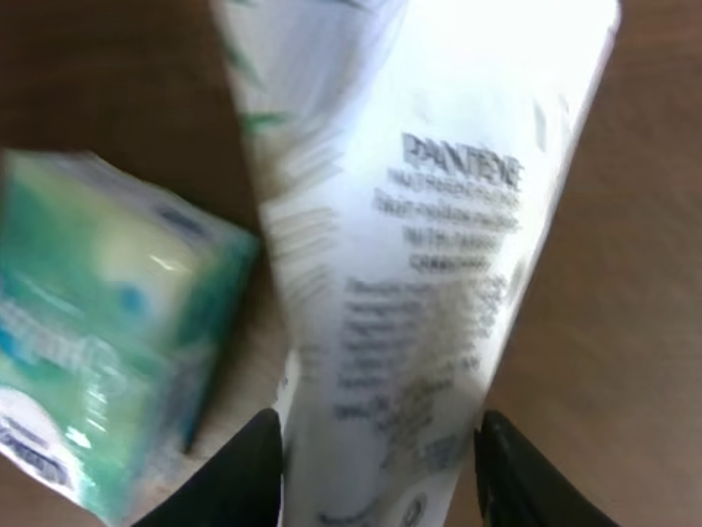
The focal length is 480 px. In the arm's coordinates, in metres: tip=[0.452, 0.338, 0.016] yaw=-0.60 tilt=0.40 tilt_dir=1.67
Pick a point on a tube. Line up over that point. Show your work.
Tube: at (455, 79)
Going straight down, the gripper lands at: (399, 391)
Gap right in the picture: about 0.014 m
Gap up in the picture: about 0.070 m
Picture right, in the arm's axes = (cos(yaw), sin(yaw)) = (cos(-0.60), sin(-0.60)) = (0.825, -0.565)
Picture up, in the arm's axes = (-sin(yaw), cos(yaw)) = (0.565, 0.825)
Move = gap right * picture right + gap up * picture up = 0.014 * (0.825, -0.565) + 0.070 * (0.565, 0.825) = (0.051, 0.050) m
New position = tip + move = (0.452, 0.338) + (0.051, 0.050) = (0.503, 0.388) m
Distance to move = sqrt(0.051^2 + 0.050^2) = 0.071 m
Already lined up (within 0.02 m)? 0.071 >= 0.02, so no
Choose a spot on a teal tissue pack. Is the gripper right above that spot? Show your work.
Teal tissue pack: at (113, 277)
Going straight down, the gripper lands at: (399, 391)
Gap right in the picture: about -0.055 m
Gap up in the picture: about 0.031 m
Picture right, in the arm's axes = (cos(yaw), sin(yaw)) = (cos(-0.60), sin(-0.60)) = (0.825, -0.565)
Picture up, in the arm's axes = (-sin(yaw), cos(yaw)) = (0.565, 0.825)
Move = gap right * picture right + gap up * picture up = -0.055 * (0.825, -0.565) + 0.031 * (0.565, 0.825) = (-0.028, 0.057) m
New position = tip + move = (0.452, 0.338) + (-0.028, 0.057) = (0.424, 0.395) m
Distance to move = sqrt((-0.028)^2 + 0.057^2) = 0.064 m
Lined up (within 0.02 m)? 0.064 >= 0.02, so no
